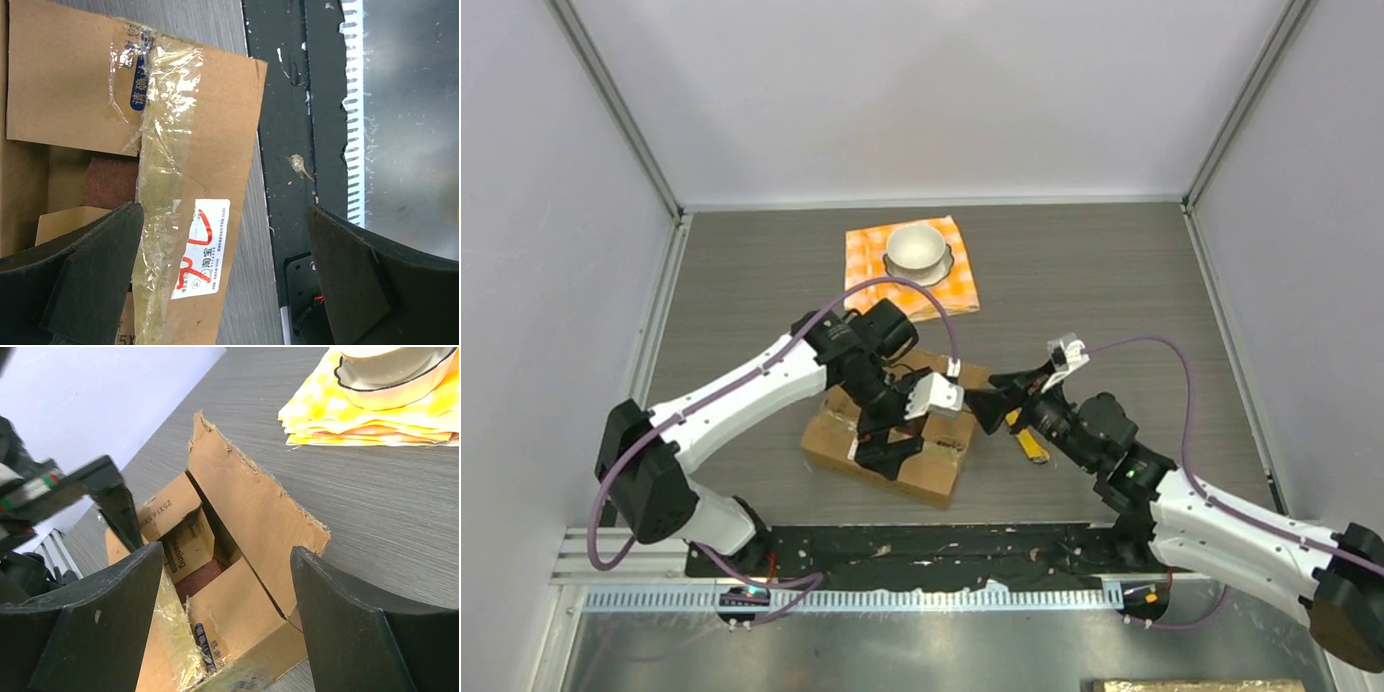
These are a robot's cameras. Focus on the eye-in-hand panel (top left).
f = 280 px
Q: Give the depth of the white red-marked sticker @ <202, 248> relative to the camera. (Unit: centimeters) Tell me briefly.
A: Along the camera's viewing axis, the white red-marked sticker @ <202, 248> is 19.6 cm out.
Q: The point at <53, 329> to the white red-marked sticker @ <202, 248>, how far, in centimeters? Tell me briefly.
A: distance from the point at <53, 329> to the white red-marked sticker @ <202, 248> is roughly 12.7 cm
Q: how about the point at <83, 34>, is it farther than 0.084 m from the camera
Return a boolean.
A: True
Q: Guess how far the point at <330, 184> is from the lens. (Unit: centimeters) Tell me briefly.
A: The point at <330, 184> appears at a camera distance of 32.7 cm.
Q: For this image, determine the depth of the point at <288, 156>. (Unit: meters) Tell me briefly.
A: Measured from the camera, the point at <288, 156> is 0.305 m away.
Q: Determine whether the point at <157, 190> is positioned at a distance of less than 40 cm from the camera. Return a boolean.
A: True
